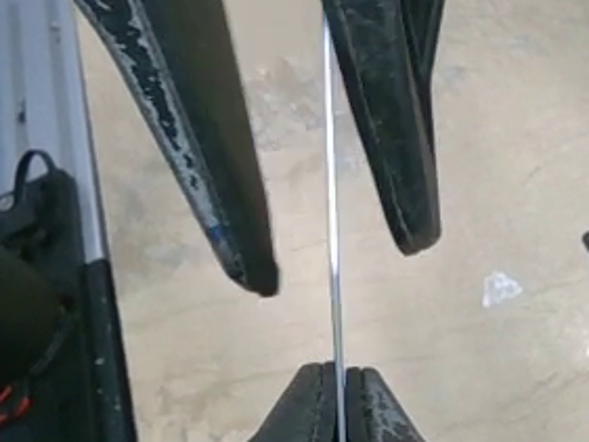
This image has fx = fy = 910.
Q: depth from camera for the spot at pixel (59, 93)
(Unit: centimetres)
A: Looks like 57.5 centimetres.
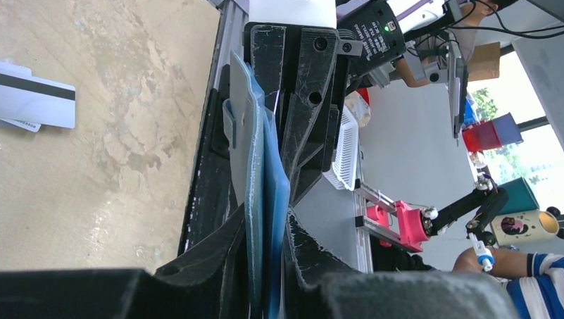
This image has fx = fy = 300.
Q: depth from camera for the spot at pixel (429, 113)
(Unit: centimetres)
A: Looks like 261.4 centimetres.
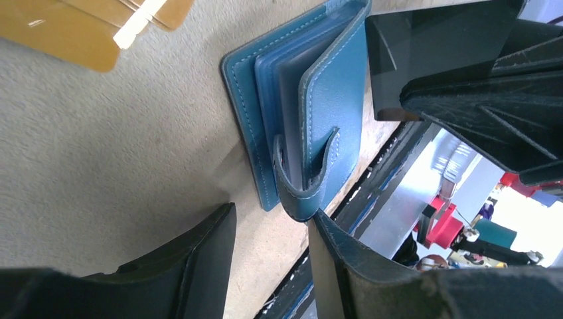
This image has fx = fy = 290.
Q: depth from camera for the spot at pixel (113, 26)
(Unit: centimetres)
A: Looks like 6.6 centimetres.
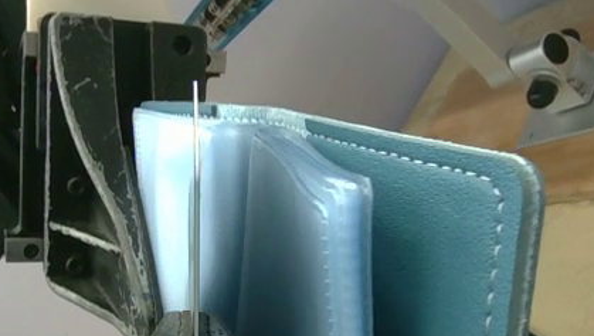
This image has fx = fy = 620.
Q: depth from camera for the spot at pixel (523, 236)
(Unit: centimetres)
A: Looks like 9.5 centimetres.
